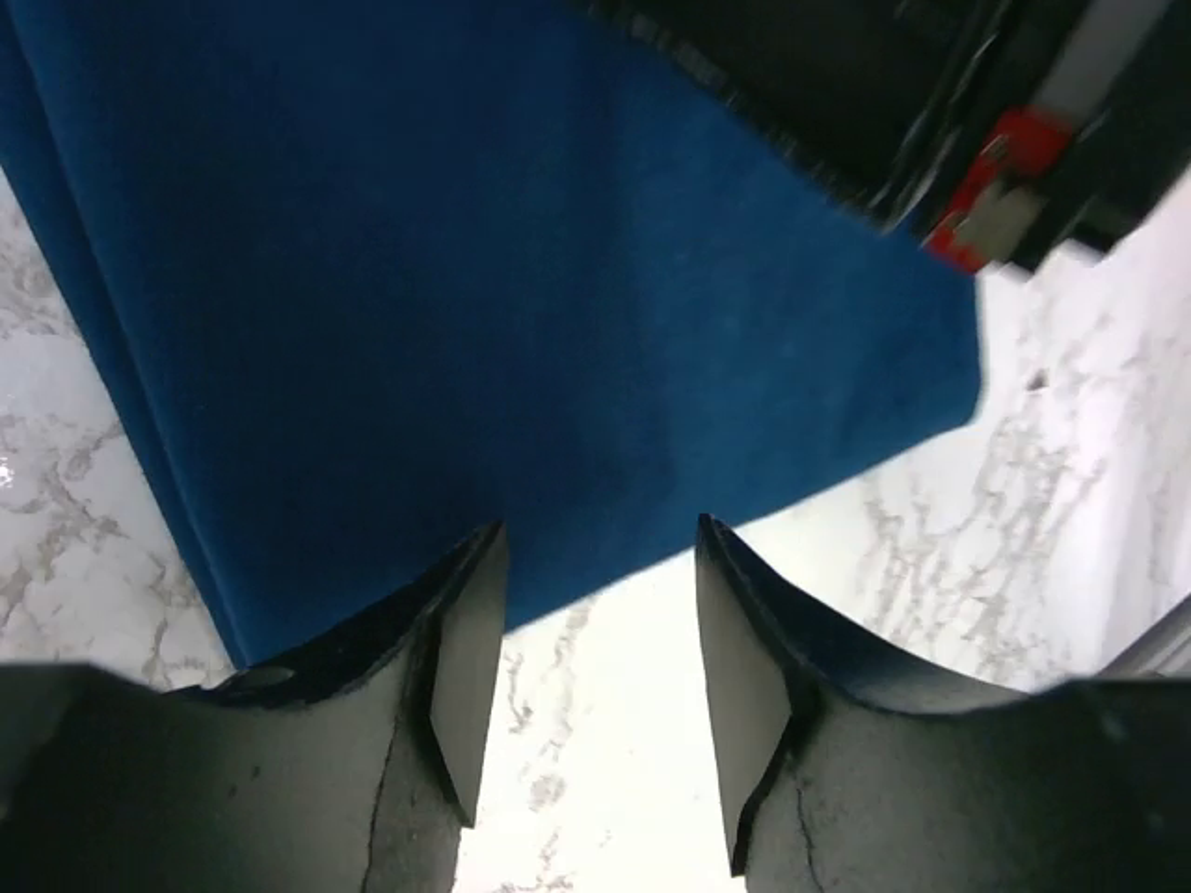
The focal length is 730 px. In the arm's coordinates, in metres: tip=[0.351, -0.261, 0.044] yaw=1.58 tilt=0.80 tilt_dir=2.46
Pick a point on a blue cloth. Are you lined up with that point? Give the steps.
Blue cloth: pixel (415, 270)
Where the gripper would land, going straight down: (550, 510)
Error right in the picture: about -0.027 m
Error up in the picture: about 0.053 m
Picture right, in the arm's axes = (cos(yaw), sin(yaw)) = (cos(1.58), sin(1.58)) = (-0.009, 1.000)
Picture up, in the arm's axes = (-sin(yaw), cos(yaw)) = (-1.000, -0.009)
Move = error right * picture right + error up * picture up = -0.027 * (-0.009, 1.000) + 0.053 * (-1.000, -0.009) = (-0.053, -0.027) m
New position = tip + move = (0.351, -0.261) + (-0.053, -0.027) = (0.298, -0.288) m
Length of the move = sqrt((-0.053)^2 + (-0.027)^2) = 0.059 m
Lined up (within 0.02 m)? 0.059 >= 0.02, so no
